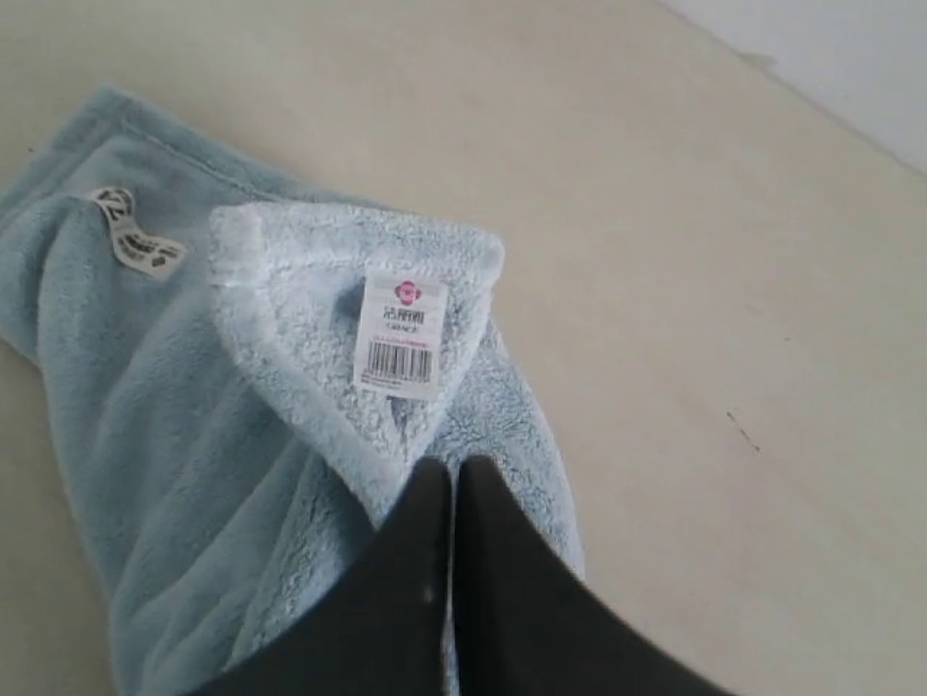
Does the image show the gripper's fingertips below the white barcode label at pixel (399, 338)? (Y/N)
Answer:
Y
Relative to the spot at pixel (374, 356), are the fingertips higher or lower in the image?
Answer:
lower
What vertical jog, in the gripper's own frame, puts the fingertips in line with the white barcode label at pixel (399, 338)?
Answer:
22 millimeters down
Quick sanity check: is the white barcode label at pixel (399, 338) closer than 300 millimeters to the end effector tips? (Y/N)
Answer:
Y
